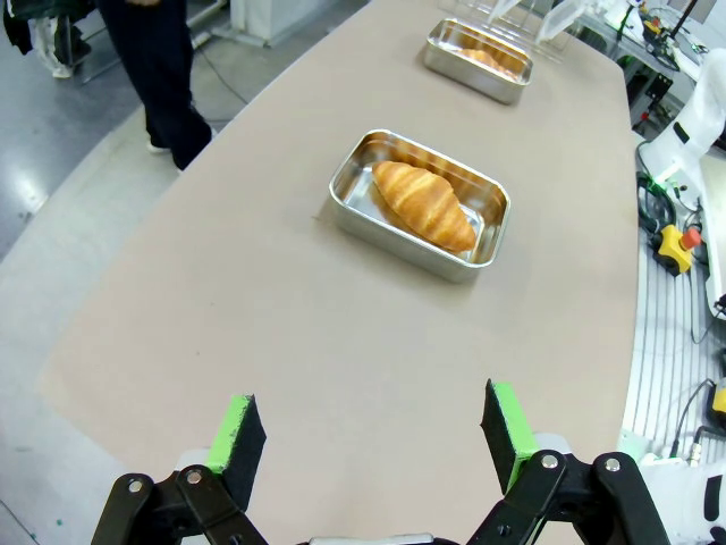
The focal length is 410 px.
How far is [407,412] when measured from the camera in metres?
0.373

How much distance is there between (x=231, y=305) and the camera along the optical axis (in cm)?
38.4

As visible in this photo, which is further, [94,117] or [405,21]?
[94,117]

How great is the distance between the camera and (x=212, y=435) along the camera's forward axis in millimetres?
330

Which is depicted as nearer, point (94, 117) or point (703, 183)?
point (703, 183)

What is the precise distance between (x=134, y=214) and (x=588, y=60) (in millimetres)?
1498

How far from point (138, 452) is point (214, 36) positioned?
2.257 m

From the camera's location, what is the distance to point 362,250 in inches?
17.28

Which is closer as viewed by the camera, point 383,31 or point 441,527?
point 441,527

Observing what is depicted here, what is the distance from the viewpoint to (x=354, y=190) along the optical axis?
18.52 inches

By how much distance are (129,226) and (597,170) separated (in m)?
1.408

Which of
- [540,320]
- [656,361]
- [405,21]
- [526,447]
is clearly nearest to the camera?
[526,447]

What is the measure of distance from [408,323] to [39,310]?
136.5cm

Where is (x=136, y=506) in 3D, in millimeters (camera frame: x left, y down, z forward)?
(57, 52, 79)

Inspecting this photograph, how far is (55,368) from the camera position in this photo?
31.9 centimetres

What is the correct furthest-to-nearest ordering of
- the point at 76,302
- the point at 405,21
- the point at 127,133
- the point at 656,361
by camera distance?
the point at 127,133 → the point at 76,302 → the point at 405,21 → the point at 656,361

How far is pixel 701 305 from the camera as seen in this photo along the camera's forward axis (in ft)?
2.300

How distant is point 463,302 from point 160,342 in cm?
31.4

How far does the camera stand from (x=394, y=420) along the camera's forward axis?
1.207 ft

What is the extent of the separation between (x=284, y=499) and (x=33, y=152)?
6.352ft

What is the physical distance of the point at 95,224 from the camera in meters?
1.248

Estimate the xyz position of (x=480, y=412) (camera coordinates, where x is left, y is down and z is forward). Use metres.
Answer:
(-0.108, 0.118, 0.386)

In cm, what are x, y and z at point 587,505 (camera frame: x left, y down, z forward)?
(-5.9, 5.8, 9.1)
